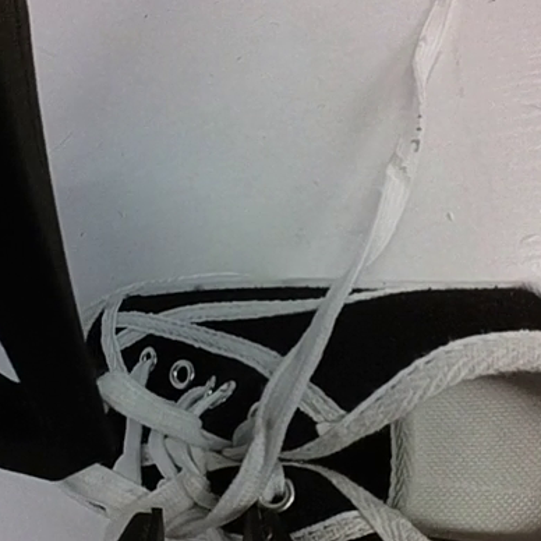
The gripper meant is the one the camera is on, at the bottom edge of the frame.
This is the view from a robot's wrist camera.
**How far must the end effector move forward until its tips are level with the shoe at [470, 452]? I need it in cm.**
1.5 cm

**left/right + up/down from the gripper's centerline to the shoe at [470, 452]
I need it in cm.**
Right: 6.7 cm, up: 0.3 cm

